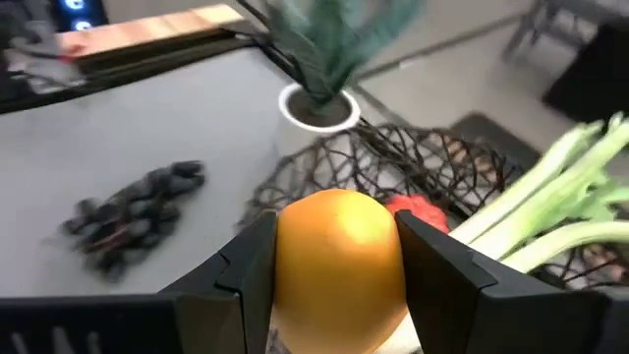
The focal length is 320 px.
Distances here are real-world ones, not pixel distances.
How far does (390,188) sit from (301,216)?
30.0cm

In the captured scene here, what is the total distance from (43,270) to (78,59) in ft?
1.032

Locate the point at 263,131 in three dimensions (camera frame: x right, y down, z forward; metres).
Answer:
(-0.066, -0.059, 0.439)

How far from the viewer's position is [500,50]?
8.451 feet

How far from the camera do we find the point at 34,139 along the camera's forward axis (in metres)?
0.374

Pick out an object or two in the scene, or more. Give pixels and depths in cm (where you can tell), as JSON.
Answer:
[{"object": "red fruit", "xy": [418, 212]}, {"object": "orange round fruit", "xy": [338, 265], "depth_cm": 8.4}]

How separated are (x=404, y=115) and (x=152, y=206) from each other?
1.737 meters

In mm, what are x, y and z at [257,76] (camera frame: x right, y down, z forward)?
(-89, -159, 515)

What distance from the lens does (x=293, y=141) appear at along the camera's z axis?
37.0cm

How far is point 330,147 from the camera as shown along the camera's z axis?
317 millimetres

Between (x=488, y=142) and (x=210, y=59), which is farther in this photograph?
(x=488, y=142)

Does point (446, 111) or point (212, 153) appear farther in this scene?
point (446, 111)

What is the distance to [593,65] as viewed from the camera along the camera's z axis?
6.320ft

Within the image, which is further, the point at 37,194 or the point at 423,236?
the point at 37,194

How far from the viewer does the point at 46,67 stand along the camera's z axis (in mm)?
429

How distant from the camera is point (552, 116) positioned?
208.1cm

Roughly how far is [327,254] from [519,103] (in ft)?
8.221

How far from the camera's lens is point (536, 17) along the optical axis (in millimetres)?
2369
